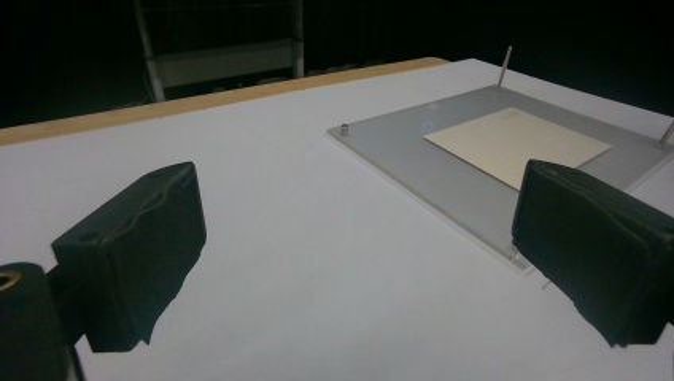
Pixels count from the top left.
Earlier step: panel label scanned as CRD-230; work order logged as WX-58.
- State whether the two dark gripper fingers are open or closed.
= open, nothing between them
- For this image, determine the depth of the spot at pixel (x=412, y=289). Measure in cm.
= 22.5
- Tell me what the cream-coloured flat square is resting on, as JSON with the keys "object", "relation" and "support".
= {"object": "cream-coloured flat square", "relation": "on", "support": "greyish see-through panel"}
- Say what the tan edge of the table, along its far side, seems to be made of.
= The tan edge of the table seems to be made of wood.
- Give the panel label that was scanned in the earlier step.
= CRD-230
